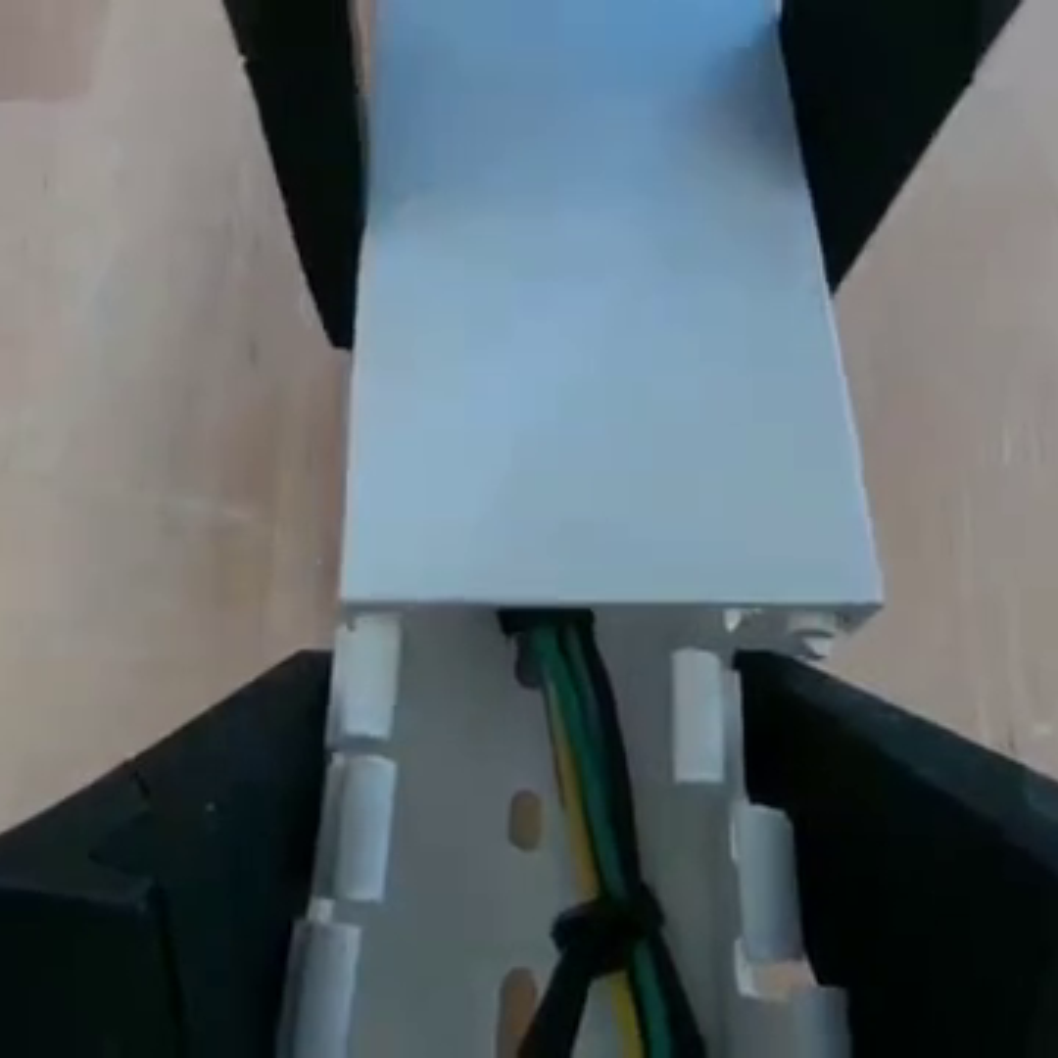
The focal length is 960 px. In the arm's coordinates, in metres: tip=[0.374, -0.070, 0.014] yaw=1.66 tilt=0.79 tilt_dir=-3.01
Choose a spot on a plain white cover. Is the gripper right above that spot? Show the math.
Plain white cover: at (609, 324)
Going straight down, the gripper lands at: (513, 705)
Error right in the picture ≈ 0.008 m
Error up in the picture ≈ 0.026 m
Picture right, in the arm's axes = (cos(yaw), sin(yaw)) = (cos(1.66), sin(1.66)) = (-0.089, 0.996)
Picture up, in the arm's axes = (-sin(yaw), cos(yaw)) = (-0.996, -0.089)
Move = error right × picture right + error up × picture up = 0.008 × (-0.089, 0.996) + 0.026 × (-0.996, -0.089) = (-0.027, 0.006) m
New position = tip + move = (0.374, -0.070) + (-0.027, 0.006) = (0.347, -0.064) m
Distance to move = √((-0.027)² + 0.006²) = 0.028 m
Lined up (within 0.02 m)? 0.028 ≥ 0.02, so no
